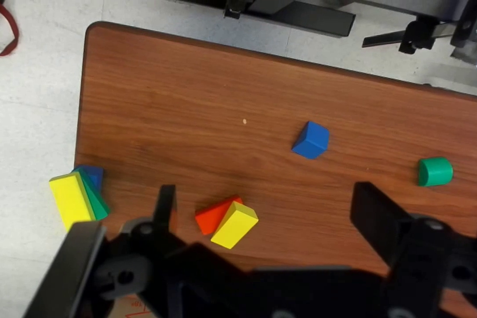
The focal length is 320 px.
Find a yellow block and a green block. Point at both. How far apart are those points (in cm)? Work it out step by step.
Yellow block: at (239, 221), depth ≈ 37.2 cm
Green block: at (99, 206), depth ≈ 35.2 cm
Difference across the image ≈ 15.4 cm
Depth difference = 37.2 - 35.2 = 2.0 cm
Total distance = sqrt(difference across the image^2 + depth difference^2) = sqrt(15.4^2 + 2.0^2) = 15.5 cm
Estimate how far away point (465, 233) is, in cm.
42.7
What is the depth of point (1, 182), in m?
1.176
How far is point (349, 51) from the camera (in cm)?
107.7
